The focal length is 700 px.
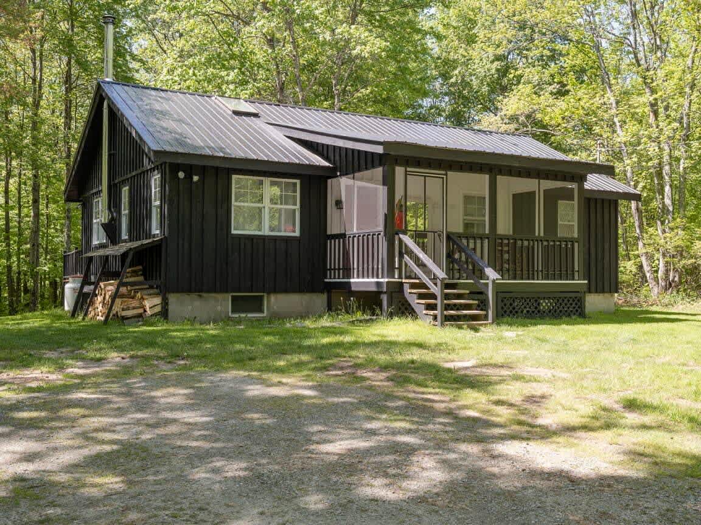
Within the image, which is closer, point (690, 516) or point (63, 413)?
point (690, 516)

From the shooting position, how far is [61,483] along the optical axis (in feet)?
13.7

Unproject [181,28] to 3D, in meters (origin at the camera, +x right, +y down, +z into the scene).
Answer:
(-6.74, -9.32, 27.98)

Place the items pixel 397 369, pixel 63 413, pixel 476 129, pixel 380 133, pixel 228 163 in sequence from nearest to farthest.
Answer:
pixel 63 413
pixel 397 369
pixel 228 163
pixel 380 133
pixel 476 129

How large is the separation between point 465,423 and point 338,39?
22610mm

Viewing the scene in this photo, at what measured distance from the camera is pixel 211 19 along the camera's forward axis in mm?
28250

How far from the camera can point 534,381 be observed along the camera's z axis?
7.30 m

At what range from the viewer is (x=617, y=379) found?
7.27 m

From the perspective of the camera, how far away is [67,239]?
996 inches

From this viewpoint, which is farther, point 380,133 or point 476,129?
point 476,129

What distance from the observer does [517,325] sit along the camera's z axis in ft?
41.9

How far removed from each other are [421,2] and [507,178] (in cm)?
1466

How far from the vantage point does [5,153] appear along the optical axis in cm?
2439

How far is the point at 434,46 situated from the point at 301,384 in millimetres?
34051

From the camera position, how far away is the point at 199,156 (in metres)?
13.5

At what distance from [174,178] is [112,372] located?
6.74 metres

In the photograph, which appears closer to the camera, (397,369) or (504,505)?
(504,505)

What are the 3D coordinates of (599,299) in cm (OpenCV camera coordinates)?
(674, 100, 1905)

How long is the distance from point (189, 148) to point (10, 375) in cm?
694

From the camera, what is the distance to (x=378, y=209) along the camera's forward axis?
1585 cm

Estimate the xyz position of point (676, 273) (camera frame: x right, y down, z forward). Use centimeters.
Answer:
(1148, 37, 2477)

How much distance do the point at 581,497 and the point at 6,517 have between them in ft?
10.2

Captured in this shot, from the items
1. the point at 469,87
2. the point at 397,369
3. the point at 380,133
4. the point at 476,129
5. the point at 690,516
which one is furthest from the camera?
the point at 469,87
